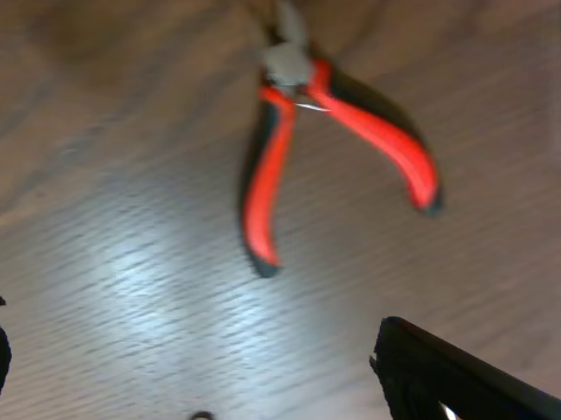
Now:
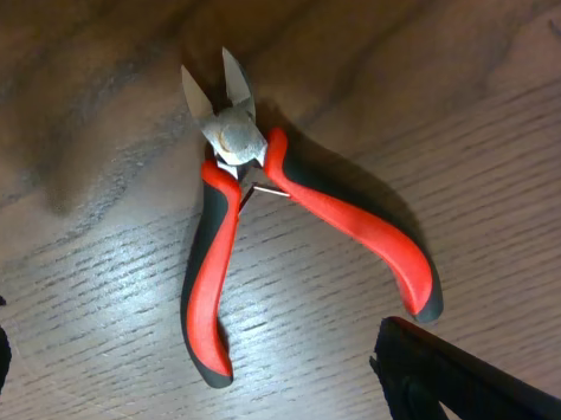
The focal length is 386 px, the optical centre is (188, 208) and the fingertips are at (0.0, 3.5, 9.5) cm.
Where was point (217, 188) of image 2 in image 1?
[274, 103]
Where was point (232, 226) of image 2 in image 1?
[286, 133]
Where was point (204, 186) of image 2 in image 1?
[261, 105]
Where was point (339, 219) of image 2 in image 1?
[368, 130]
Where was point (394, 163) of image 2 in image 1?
[404, 89]
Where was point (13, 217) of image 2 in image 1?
[108, 138]
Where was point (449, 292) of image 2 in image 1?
[449, 197]
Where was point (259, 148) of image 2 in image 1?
[309, 71]
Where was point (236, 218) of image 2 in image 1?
[289, 127]
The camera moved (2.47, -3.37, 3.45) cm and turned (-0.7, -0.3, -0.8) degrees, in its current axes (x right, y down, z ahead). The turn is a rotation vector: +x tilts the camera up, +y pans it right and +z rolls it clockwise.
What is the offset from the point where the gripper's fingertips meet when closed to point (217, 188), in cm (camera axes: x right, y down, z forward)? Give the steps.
In image 1: (274, 103)
Lens distortion: small
Without the rotation = (274, 103) rotated by (0.7, 0.3, 0.8) degrees = (278, 99)
Disparity in y = 99 − 188 = -89 px
Pixels from centre = 99 − 208 = -109 px
Depth = (focal length × move down − pixels from centre × move ahead) ÷ disparity = (386 × (-3.37) − (-109) × 3.45) ÷ (-89) = (-1300.82 − (-376.05)) ÷ (-89) = -924.77 ÷ (-89) = 10.4 cm
Right of the camera = (x − centre x) × depth ÷ focal length = (217 − 188) × 10.4 ÷ 386 = 0.8 cm
Down from the camera = (y − centre y) × depth ÷ focal length = (188 − 208) × 10.4 ÷ 386 = -0.5 cm
From the fingertips = (right, down, depth) − fingertips = (0.8, -0.5, 10.4) − (0.0, 3.5, 9.5) = (0.8, -4.0, 0.9) cm
If I closed now, would that point be between the fingertips? no
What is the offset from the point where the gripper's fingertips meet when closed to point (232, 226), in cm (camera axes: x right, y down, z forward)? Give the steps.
In image 1: (286, 133)
Lens distortion: small
Without the rotation = (286, 133) rotated by (0.7, 0.3, 0.8) degrees = (289, 129)
Disparity in y = 129 − 226 = -97 px
Pixels from centre = 129 − 208 = -79 px
Depth = (focal length × move down − pixels from centre × move ahead) ÷ disparity = (386 × (-3.37) − (-79) × 3.45) ÷ (-97) = (-1300.82 − (-272.55)) ÷ (-97) = -1028.27 ÷ (-97) = 10.6 cm
Right of the camera = (x − centre x) × depth ÷ focal length = (232 − 188) × 10.6 ÷ 386 = 1.2 cm
Down from the camera = (y − centre y) × depth ÷ focal length = (226 − 208) × 10.6 ÷ 386 = 0.5 cm
From the fingertips = (right, down, depth) − fingertips = (1.2, 0.5, 10.6) − (0.0, 3.5, 9.5) = (1.2, -3.0, 1.1) cm
If I closed now, would that point be between the fingertips? no
